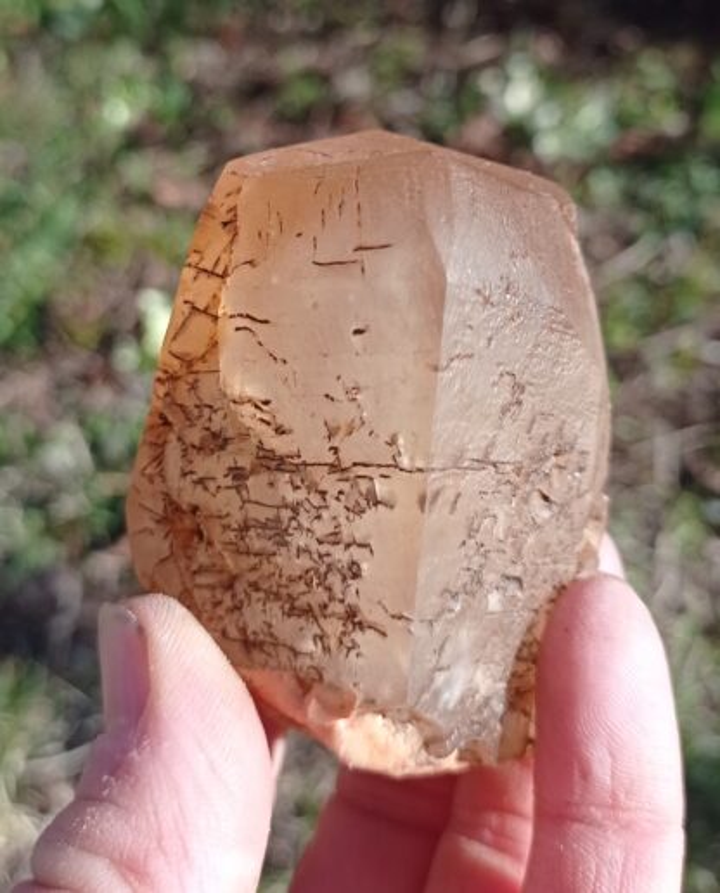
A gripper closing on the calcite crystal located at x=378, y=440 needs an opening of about 0.055 metres.
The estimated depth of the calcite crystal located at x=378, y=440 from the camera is 0.222 metres.
